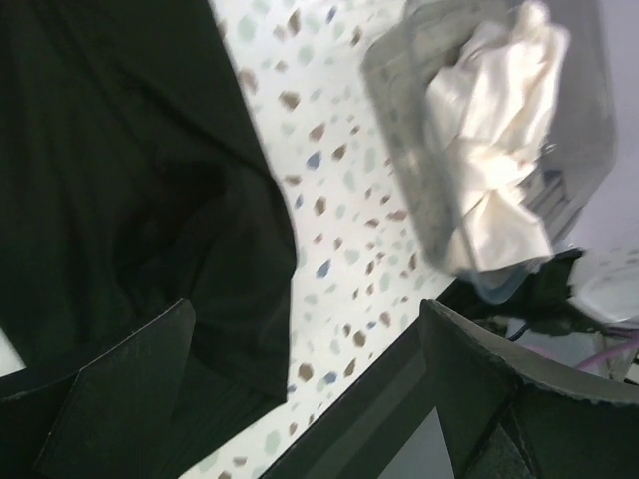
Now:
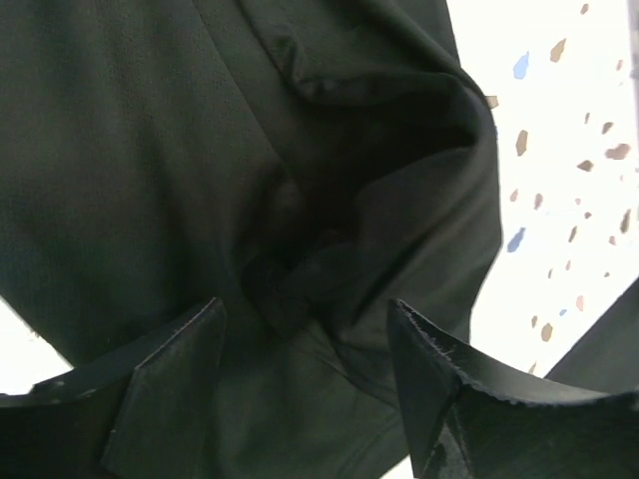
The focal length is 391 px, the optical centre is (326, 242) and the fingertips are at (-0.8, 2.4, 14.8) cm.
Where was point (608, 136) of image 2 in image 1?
[387, 204]
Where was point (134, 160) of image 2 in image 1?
[56, 205]
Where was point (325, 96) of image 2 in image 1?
[171, 172]
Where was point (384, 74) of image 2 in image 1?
[205, 161]
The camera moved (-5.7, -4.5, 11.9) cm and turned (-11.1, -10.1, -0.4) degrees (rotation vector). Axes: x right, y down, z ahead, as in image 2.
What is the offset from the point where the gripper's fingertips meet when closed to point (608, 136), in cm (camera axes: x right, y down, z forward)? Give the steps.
In image 1: (387, 204)
Lens distortion: small
With the camera's turn undone = (387, 204) rotated by (11.1, 10.1, 0.4) degrees = (465, 122)
Parallax in x = 465 − 608 = -143 px
Pixels from centre = 465 − 326 = 139 px
Depth = (focal length × move right − pixels from centre × move ahead) / parallax = (391 × (-5.7) − 139 × 11.9) / (-143) = (-2228.7 − 1654.1) / (-143) = -3882.8 / (-143) = 27.2 cm
Right of the camera ≈ 20.0 cm
Down from the camera ≈ -7.5 cm
From the fingertips = (right, down, depth) − fingertips = (20.0, -7.5, 27.2) − (-0.8, 2.4, 14.8) = (20.8, -9.9, 12.4) cm
Between the fingers? no
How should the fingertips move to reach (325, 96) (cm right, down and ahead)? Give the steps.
In image 1: (171, 172)
Lens distortion: small
With the camera's turn undone = (171, 172) rotated by (11.1, 10.1, 0.4) degrees = (241, 95)
Parallax in x = 241 − 325 = -84 px
Pixels from centre = 241 − 326 = -85 px
Depth = (focal length × move right − pixels from centre × move ahead) / parallax = (391 × (-5.7) − (-85) × 11.9) / (-84) = (-2228.7 − (-1011.5)) / (-84) = -1217.2 / (-84) = 14.5 cm
Right of the camera = (x − centre x) × depth / focal length = (325 − 326) × 14.5 / 391 = 0.0 cm
Down from the camera = (y − centre y) × depth / focal length = (96 − 242) × 14.5 / 391 = -5.4 cm
From the fingertips = (right, down, depth) − fingertips = (0.0, -5.4, 14.5) − (-0.8, 2.4, 14.8) = (0.8, -7.8, -0.3) cm
Between the fingers? no
